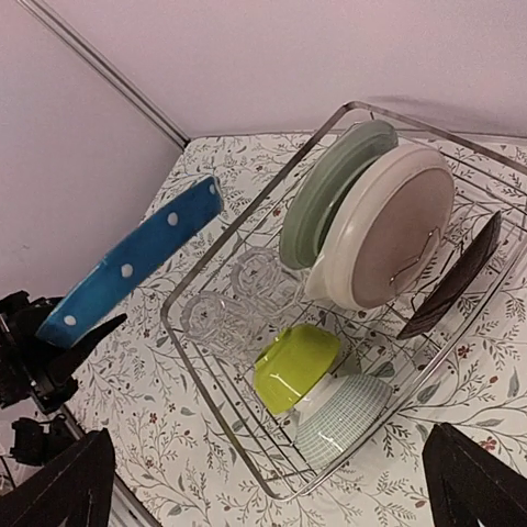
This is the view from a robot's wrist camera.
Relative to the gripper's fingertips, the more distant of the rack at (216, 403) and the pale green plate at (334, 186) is the rack.
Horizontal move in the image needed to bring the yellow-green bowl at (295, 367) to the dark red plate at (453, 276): right.
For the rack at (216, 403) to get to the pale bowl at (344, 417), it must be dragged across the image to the right.
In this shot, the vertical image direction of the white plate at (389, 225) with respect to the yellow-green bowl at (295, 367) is up.
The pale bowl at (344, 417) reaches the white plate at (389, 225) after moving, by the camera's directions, 1.5 inches to the right, 6.5 inches up and 0.4 inches forward.
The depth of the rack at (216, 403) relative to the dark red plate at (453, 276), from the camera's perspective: farther.
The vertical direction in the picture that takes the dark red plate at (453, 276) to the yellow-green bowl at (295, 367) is down.
